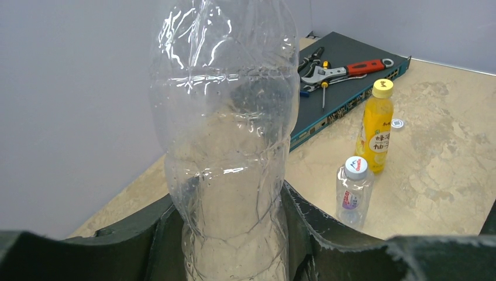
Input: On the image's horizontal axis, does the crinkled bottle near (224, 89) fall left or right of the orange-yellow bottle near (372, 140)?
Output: Left
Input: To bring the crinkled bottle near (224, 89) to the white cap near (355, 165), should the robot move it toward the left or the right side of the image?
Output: Right
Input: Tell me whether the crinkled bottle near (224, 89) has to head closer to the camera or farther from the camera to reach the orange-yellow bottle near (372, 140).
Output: Farther
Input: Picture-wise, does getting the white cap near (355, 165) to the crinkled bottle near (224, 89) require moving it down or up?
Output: Up
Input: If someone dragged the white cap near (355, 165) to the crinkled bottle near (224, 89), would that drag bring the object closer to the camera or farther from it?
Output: Closer
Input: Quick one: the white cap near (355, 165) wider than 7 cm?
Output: No
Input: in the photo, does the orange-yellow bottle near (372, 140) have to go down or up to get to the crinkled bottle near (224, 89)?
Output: Up
